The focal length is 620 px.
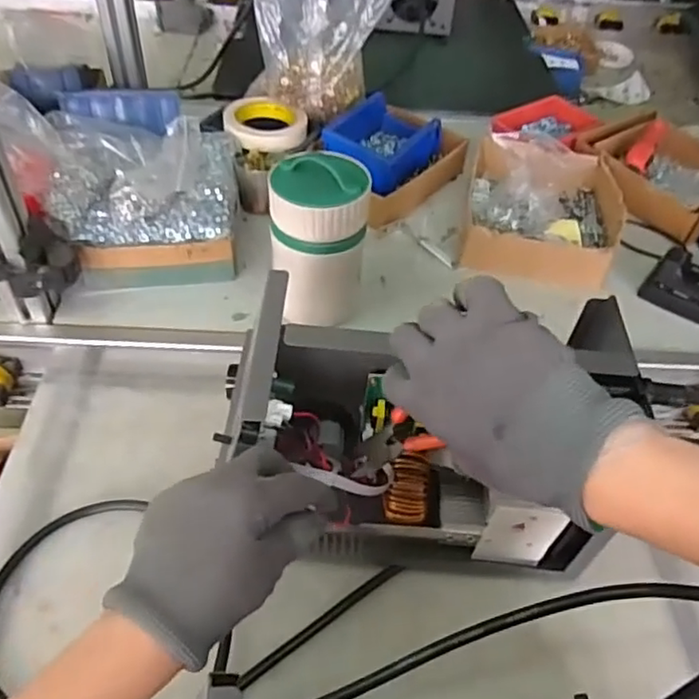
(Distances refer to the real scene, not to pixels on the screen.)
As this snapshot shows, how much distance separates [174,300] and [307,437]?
0.966 feet

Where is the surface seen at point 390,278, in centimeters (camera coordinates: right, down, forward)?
(4.9, -8.3, 74.0)

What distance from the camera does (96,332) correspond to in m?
0.65

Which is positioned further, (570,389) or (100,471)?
(100,471)

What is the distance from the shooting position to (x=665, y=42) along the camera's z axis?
1.53 m

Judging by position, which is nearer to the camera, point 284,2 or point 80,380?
point 80,380

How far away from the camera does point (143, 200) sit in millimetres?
651

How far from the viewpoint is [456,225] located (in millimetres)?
823

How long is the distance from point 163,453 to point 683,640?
0.45m

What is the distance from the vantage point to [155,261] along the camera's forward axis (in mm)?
657

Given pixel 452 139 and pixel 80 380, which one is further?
pixel 452 139

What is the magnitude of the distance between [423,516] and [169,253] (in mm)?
387

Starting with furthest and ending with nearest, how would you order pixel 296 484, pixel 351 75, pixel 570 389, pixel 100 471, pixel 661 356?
pixel 351 75 > pixel 661 356 > pixel 100 471 > pixel 296 484 > pixel 570 389

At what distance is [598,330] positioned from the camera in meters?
0.47

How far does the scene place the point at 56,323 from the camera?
0.65 metres

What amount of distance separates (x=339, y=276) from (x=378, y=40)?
2.609 ft

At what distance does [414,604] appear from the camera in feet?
1.52

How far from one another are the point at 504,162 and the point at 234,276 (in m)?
0.42

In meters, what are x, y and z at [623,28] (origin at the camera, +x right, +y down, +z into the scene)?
(0.675, -0.789, 1.564)

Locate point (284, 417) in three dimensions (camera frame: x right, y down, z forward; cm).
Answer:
(-4.0, 4.3, 38.6)

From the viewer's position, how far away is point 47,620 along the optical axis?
445 millimetres

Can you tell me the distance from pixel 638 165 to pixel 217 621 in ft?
2.70

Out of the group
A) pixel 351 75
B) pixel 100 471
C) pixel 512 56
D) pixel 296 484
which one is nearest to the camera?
pixel 296 484
